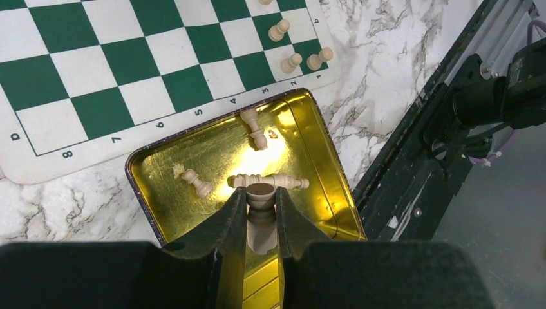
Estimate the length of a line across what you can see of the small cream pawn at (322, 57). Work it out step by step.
Actual span ≈ 3.2 cm
Opposite edges: (308, 66), (332, 52)
Apparent span = √((332 - 308)² + (66 - 52)²) = 28 px
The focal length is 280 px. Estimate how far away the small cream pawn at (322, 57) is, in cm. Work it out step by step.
Distance from the camera = focal length × actual span / apparent span = 280 × 3.2 / 28 = 32.0 cm
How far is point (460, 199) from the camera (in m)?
0.42
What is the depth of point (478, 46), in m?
0.47
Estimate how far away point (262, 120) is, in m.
0.29
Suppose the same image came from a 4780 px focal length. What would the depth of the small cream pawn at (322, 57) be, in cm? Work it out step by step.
Distance from the camera = focal length × actual span / apparent span = 4780 × 3.2 / 28 = 546.3 cm
